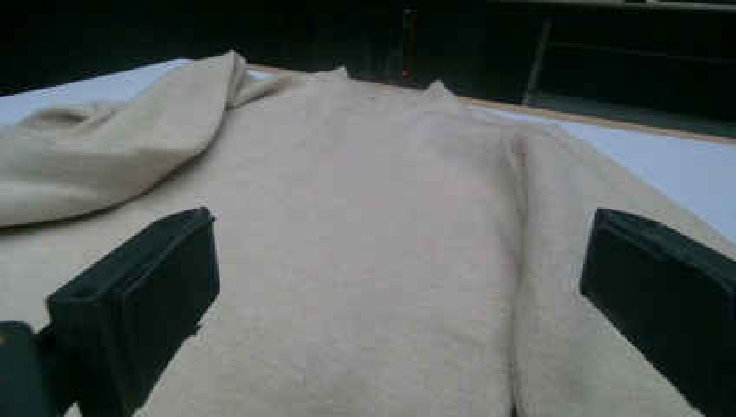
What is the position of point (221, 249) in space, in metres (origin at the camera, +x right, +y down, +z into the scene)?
(-0.081, 0.023, 0.210)

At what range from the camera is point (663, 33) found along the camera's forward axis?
128.5cm

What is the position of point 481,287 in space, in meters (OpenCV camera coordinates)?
(0.056, 0.039, 0.184)

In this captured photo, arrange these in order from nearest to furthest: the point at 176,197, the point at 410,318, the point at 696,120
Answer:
the point at 410,318 → the point at 176,197 → the point at 696,120

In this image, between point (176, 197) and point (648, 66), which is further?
point (648, 66)

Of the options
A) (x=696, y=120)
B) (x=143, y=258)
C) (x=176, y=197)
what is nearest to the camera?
(x=143, y=258)

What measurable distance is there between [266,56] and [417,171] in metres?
1.133

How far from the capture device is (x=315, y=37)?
4.822ft

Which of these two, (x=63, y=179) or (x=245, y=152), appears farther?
(x=245, y=152)

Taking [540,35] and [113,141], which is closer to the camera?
[113,141]

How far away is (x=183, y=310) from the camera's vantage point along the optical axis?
73 millimetres

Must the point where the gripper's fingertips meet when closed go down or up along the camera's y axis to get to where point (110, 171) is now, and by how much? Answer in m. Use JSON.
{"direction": "up", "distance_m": 0.030}

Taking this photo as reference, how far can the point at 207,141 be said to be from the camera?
0.315 metres

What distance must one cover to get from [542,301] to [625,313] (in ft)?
0.246

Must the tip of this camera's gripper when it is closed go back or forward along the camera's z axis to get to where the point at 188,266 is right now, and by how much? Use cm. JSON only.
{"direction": "back", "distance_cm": 3.8}

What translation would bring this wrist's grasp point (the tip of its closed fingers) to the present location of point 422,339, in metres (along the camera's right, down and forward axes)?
(0.015, 0.049, 0.047)

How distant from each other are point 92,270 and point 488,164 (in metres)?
0.249

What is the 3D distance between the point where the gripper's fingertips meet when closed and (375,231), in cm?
11.4

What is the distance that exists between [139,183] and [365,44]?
5.463 feet

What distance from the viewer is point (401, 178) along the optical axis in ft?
0.925

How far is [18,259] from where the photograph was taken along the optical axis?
0.642ft

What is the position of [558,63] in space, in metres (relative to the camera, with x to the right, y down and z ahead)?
(0.759, -0.576, 1.492)

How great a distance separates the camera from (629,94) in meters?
1.420

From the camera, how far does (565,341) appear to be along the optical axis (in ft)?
0.453

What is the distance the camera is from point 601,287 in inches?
3.31

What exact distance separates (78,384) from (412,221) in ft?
0.631

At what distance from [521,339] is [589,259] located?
0.221 feet
